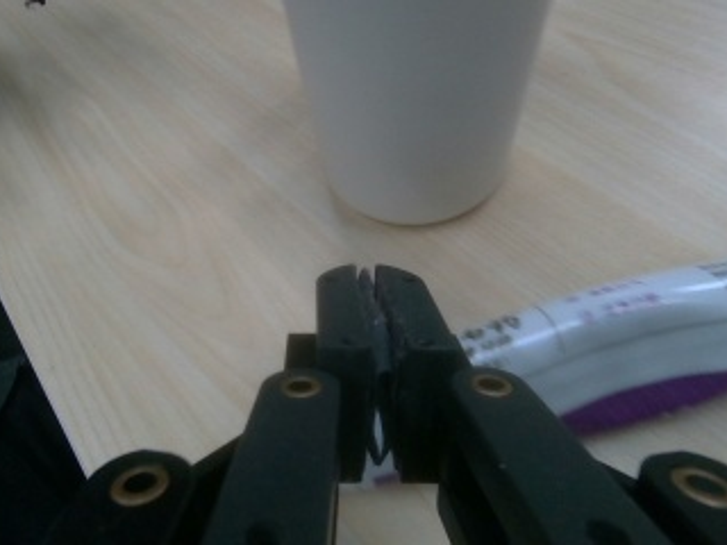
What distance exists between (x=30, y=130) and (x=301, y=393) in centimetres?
24.9

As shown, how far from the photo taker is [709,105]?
0.20m

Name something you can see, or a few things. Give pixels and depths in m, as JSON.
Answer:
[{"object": "tube", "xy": [657, 325], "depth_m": 0.124}, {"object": "cup", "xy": [419, 103], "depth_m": 0.132}]

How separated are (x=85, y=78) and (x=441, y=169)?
0.702ft

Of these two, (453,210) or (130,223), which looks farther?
(130,223)

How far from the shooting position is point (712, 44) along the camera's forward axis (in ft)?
0.72

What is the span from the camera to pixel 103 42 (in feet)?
0.89

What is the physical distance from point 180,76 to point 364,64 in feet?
0.53

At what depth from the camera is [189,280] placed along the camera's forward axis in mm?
178

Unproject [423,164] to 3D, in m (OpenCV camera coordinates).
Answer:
(0.018, -0.033, 0.153)

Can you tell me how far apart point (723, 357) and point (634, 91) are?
12.6 cm

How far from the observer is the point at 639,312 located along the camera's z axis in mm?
123

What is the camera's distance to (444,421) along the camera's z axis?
0.244 ft

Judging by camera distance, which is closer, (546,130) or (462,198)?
(462,198)

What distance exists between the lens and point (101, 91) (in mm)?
246

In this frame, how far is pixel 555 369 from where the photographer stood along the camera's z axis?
12.2 cm

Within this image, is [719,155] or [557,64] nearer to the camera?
[719,155]

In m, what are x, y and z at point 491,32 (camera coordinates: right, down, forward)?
(0.029, -0.056, 0.117)
